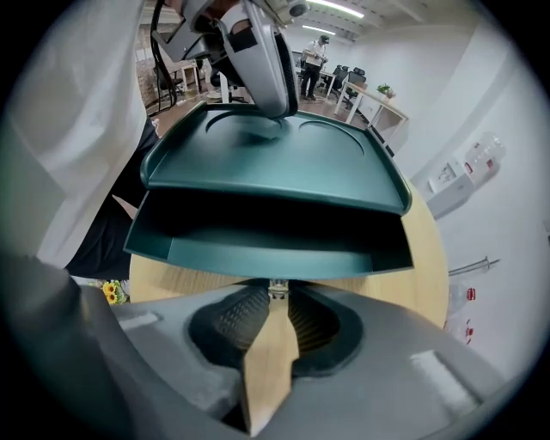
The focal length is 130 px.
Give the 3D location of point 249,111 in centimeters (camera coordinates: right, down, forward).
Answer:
(-3.6, -13.4, 14.0)

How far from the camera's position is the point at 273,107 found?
0.095m

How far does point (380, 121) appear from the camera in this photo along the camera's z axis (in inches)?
69.21

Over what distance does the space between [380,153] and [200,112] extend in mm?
242

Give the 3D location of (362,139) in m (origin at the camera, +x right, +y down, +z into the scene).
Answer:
(0.118, -0.104, 0.146)

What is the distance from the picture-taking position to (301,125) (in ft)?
0.450

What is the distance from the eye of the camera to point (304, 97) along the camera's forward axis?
2315 millimetres

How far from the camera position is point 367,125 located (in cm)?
210.8

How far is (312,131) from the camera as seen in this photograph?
0.135 meters

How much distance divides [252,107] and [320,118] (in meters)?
0.093

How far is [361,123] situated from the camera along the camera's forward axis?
6.889 ft

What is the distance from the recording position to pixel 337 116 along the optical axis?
6.613ft

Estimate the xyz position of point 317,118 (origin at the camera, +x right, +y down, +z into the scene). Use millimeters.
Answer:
(55, -131, 147)

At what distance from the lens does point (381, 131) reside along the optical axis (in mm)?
1758
